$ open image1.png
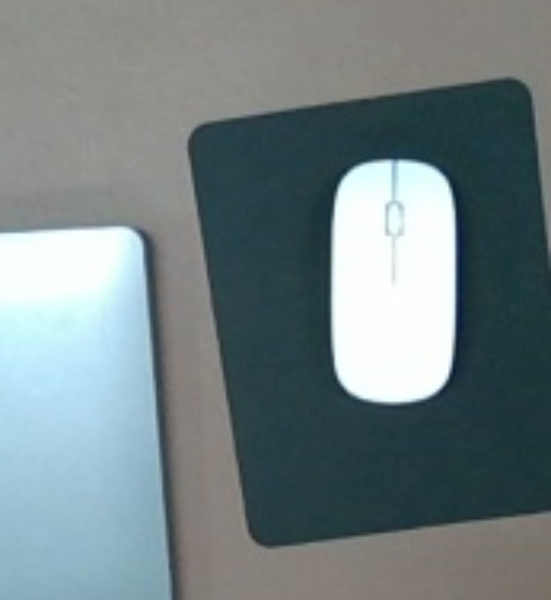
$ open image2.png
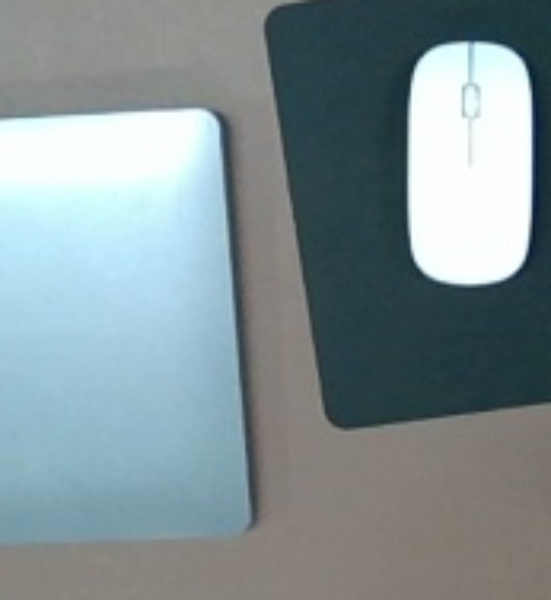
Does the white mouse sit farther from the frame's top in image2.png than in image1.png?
no
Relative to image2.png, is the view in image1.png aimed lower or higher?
higher
